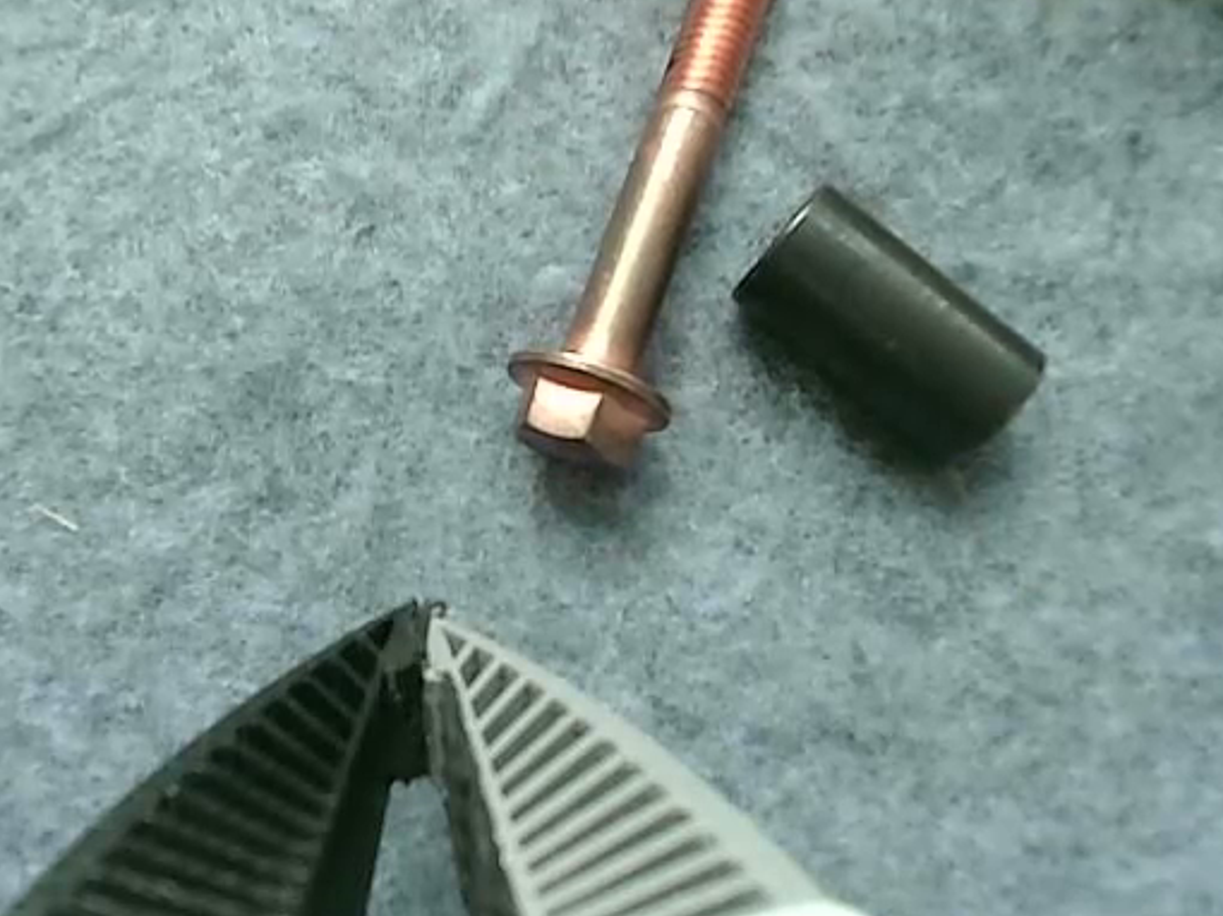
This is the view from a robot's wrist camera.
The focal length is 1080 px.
To pick up the black sleeve, how wide is it across?
(A) 0.031 m
(B) 0.018 m
B
real length of the black sleeve?
(A) 0.034 m
(B) 0.105 m
(C) 0.060 m
A
Between the black sleeve at (893, 324) and the copper bolt at (648, 231), what's the distance?
(A) 0.050 m
(B) 0.031 m
(C) 0.080 m
B
Checking: how far is the black sleeve from my camera right now?
(A) 0.063 m
(B) 0.089 m
(C) 0.127 m
(D) 0.181 m
C
